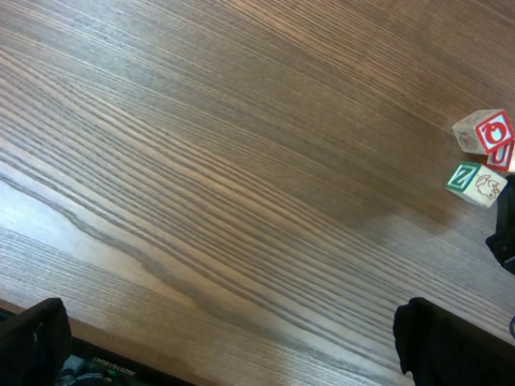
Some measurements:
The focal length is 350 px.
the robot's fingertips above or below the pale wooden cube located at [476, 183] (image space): below
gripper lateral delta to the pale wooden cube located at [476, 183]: 8.4 in right
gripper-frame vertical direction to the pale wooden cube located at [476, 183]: down
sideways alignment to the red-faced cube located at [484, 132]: 8.4 in right
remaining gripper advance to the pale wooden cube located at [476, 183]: 8.3 in
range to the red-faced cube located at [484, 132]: 11.8 in
